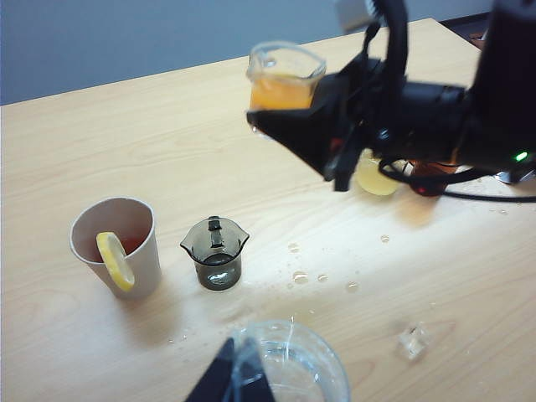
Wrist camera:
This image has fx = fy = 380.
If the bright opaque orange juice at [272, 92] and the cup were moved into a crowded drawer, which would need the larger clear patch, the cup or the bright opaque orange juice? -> The cup.
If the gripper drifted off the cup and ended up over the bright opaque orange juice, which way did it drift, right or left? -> Right.
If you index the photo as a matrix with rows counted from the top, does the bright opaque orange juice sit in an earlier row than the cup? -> Yes.
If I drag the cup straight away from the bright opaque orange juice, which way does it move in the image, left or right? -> Left.
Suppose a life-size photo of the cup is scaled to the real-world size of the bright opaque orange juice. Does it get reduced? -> Yes.
